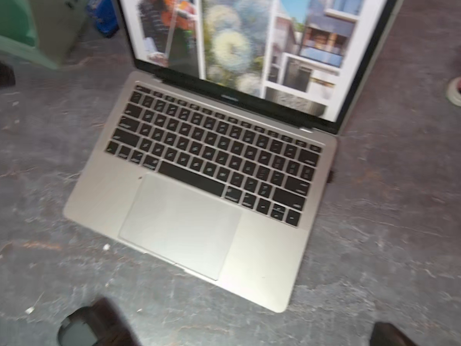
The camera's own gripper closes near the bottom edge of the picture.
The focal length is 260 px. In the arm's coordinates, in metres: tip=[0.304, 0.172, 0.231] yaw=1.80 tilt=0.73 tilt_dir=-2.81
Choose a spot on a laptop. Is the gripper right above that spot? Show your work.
Laptop: pixel (256, 45)
Spot straight below the gripper: (265, 289)
Error right in the image ~ -0.007 m
Error up in the image ~ 0.245 m
Image right, in the arm's axes = (cos(yaw), sin(yaw)) = (cos(1.80), sin(1.80)) = (-0.227, 0.974)
Image up, in the arm's axes = (-sin(yaw), cos(yaw)) = (-0.974, -0.227)
Move = error right * image right + error up * image up = -0.007 * (-0.227, 0.974) + 0.245 * (-0.974, -0.227) = (-0.237, -0.062) m
Target = tip + move = (0.304, 0.172) + (-0.237, -0.062) = (0.067, 0.110) m
Distance to move = sqrt((-0.237)**2 + (-0.062)**2) = 0.245 m
Lined up (within 0.02 m)? 0.245 >= 0.02, so no
